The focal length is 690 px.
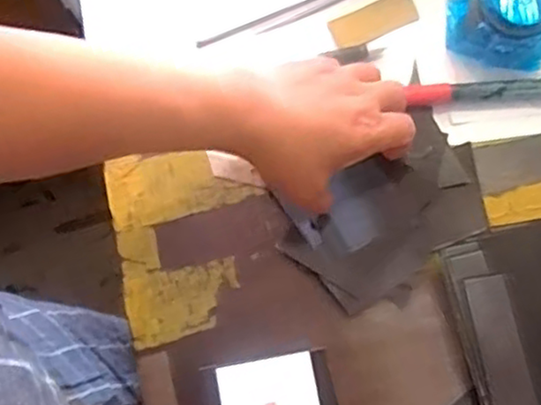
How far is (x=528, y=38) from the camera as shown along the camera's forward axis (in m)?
0.502

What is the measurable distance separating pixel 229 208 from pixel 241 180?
0.078ft

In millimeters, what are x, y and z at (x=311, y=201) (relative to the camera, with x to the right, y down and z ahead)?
(27, 0, 450)

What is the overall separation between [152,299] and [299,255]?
4.33 inches

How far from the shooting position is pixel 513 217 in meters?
0.506

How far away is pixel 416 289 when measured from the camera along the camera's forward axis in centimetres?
49.0

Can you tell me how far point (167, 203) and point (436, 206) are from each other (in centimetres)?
19.8

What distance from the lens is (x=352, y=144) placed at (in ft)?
1.412

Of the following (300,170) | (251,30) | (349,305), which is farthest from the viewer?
(251,30)

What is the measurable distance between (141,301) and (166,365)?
49 mm

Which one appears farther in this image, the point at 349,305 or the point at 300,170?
the point at 349,305

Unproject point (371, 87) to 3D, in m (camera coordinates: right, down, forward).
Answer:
(0.067, -0.076, 0.457)

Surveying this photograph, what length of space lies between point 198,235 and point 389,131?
0.157 metres

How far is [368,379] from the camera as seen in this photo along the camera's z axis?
0.475 m

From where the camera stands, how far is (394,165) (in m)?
0.508

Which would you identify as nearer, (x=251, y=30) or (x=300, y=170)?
(x=300, y=170)

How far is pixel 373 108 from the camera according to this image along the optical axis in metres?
0.448

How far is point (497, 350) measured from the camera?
0.470 meters

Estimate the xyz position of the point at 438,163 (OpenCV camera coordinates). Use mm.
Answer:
(125, -29, 514)

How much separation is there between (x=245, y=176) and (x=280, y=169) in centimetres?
9.4

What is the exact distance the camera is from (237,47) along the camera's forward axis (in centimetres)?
55.0

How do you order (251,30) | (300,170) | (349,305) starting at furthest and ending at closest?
(251,30) > (349,305) > (300,170)
